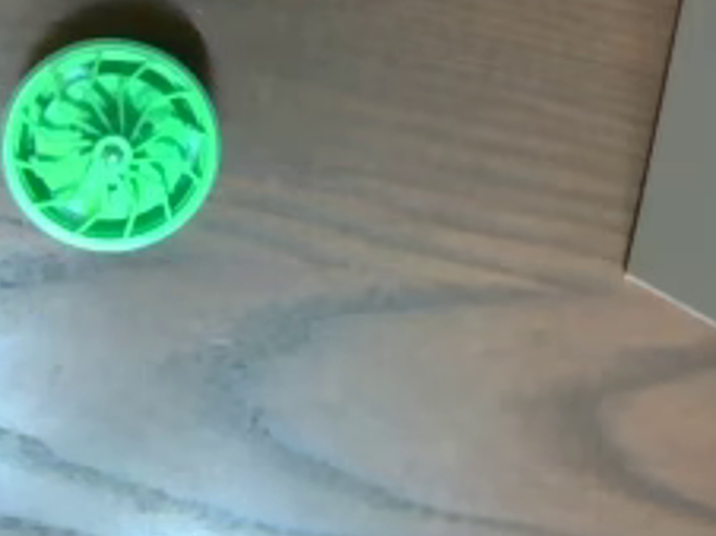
(1) the green disc at (x=106, y=150) how wide
Solution: 50 mm.
(2) Estimate the distance from the camera to the green disc at (x=106, y=150).
Solution: 247 mm.
